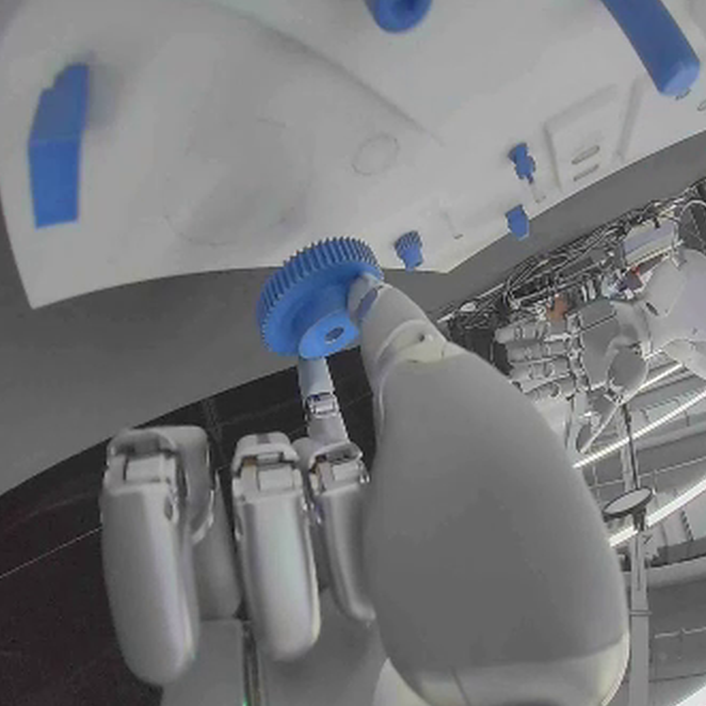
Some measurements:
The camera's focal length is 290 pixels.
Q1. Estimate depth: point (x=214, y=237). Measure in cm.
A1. About 12.8 centimetres.

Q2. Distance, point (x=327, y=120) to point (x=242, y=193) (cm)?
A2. About 4.2 centimetres.

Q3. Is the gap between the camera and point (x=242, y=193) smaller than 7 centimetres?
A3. No

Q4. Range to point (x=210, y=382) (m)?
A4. Roughly 0.351 metres from the viewpoint.

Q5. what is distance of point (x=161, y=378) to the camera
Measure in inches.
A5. I'd say 9.9 inches.

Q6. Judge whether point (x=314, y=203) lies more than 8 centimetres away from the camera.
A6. Yes

